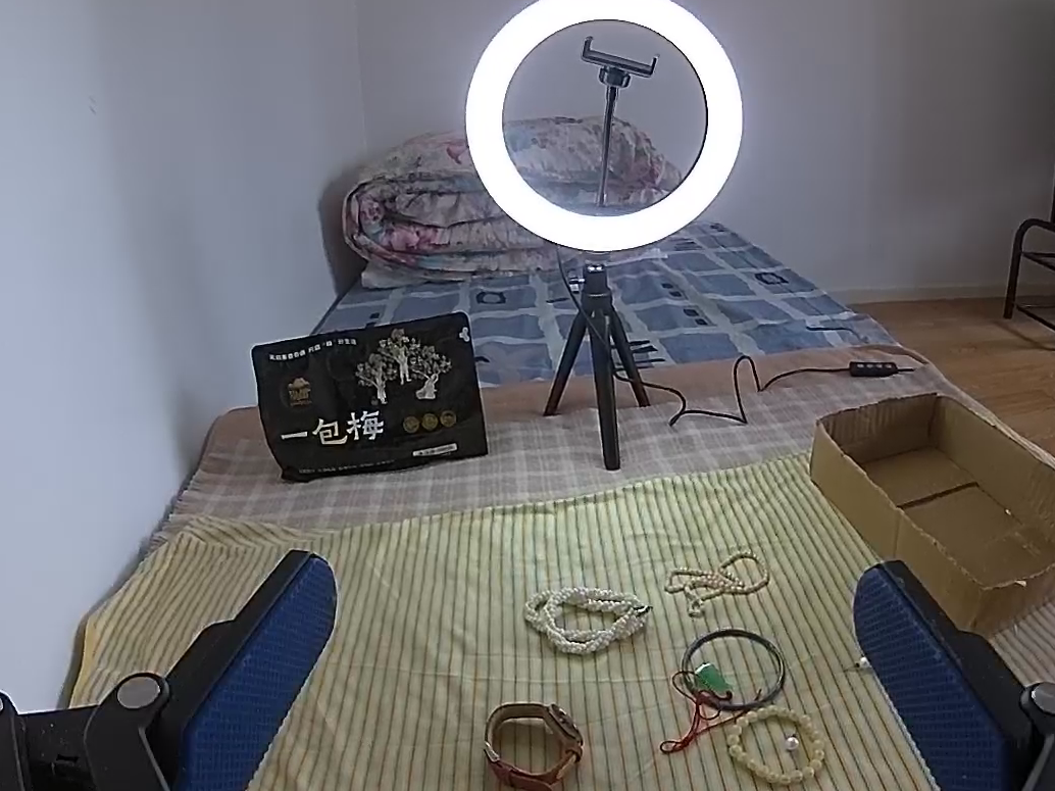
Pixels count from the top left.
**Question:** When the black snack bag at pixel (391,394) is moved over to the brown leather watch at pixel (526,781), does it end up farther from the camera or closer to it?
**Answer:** Closer.

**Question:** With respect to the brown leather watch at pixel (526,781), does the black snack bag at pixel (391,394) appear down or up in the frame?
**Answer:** Up.

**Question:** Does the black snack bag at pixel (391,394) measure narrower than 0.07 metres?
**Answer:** No.

